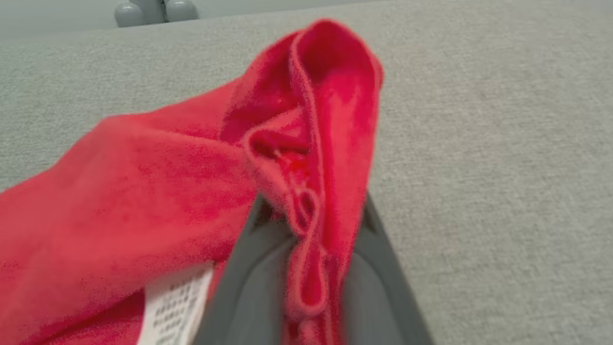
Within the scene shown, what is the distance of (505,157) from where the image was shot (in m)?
0.213

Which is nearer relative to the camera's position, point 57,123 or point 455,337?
point 455,337

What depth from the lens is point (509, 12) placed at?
0.310m

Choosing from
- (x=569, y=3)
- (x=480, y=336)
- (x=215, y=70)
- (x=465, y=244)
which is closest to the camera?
(x=480, y=336)

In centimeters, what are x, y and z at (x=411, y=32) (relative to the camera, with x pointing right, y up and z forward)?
(6.9, 9.3, 29.7)

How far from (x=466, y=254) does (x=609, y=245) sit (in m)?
0.058

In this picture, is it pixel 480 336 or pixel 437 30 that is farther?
pixel 437 30

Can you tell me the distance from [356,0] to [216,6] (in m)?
0.189

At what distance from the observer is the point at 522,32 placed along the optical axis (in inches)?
11.38

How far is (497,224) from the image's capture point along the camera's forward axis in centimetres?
18.9

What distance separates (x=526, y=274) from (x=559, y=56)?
6.25 inches

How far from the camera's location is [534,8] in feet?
1.019

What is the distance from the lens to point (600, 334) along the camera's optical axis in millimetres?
159

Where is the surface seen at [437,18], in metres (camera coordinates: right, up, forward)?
(0.091, 0.108, 0.313)

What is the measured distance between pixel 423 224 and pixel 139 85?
182 mm

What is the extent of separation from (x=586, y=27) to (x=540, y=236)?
0.180 m

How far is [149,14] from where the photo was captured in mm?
612

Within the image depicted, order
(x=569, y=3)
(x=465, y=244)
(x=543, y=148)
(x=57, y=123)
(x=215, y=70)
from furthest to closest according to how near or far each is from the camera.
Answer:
(x=569, y=3) → (x=215, y=70) → (x=57, y=123) → (x=543, y=148) → (x=465, y=244)

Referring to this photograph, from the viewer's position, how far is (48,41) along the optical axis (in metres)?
0.334

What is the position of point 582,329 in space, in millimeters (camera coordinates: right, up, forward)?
(96, -54, 160)

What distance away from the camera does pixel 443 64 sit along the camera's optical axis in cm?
26.7

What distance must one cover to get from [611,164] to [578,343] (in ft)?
0.305

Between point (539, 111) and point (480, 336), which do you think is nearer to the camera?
point (480, 336)
